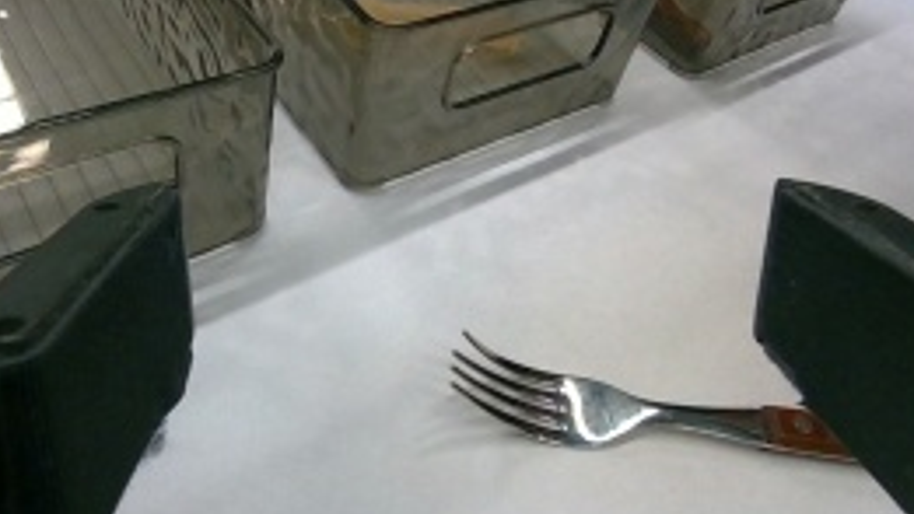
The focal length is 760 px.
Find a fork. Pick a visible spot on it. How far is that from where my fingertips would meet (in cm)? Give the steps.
Where the fingertips would meet: pixel (485, 211), depth ≈ 11.2 cm
Fork: pixel (569, 410), depth ≈ 23.6 cm
Forward = object depth − fingertip depth = 23.6 − 11.2 = 12.4 cm
Right of the fingertips ≈ 3.8 cm
Down from the fingertips ≈ 7.0 cm
Distance = √(forward² + right² + down²) = √(12.4² + 3.8² + 7.0²) = 14.7 cm
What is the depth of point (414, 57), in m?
0.25
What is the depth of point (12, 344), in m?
0.06
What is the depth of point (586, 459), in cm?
22.6
